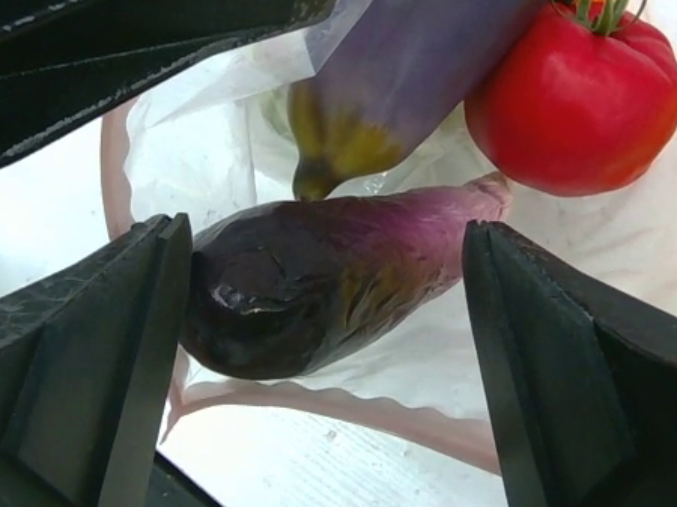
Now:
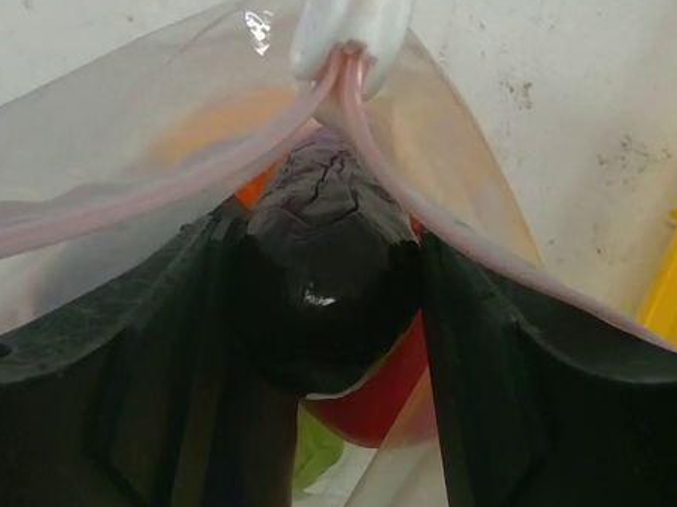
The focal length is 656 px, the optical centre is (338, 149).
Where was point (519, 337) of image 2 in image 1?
on the gripper
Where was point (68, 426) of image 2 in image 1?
on the gripper
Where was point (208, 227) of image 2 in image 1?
on the gripper
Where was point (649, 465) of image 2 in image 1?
on the gripper
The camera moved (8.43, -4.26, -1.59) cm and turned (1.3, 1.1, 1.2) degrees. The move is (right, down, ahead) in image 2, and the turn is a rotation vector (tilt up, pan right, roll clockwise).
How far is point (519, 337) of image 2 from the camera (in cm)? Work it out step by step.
Match in image 1: it moves with the camera, so can't triangulate
Estimated depth ≈ 7.8 cm
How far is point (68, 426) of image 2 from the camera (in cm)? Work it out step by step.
Match in image 1: it moves with the camera, so can't triangulate
Estimated depth ≈ 6.2 cm
